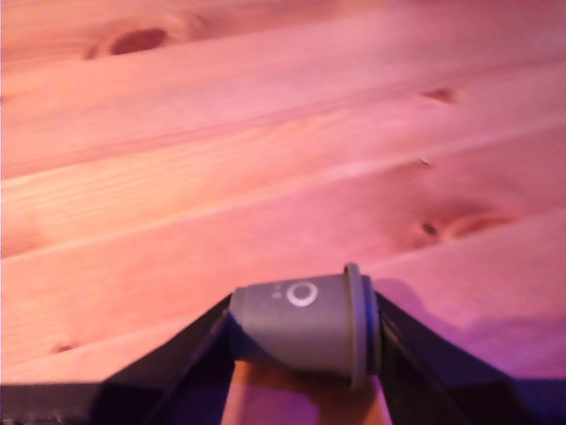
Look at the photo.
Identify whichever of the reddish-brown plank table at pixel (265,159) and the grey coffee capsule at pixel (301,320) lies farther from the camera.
The reddish-brown plank table.
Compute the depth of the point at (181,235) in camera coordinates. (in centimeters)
17.5 centimeters.
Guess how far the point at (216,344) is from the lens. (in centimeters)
10.5 centimeters.
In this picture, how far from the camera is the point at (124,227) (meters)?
0.179 meters.
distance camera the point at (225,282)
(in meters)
0.161 meters.
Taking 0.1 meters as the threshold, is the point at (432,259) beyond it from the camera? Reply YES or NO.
YES.
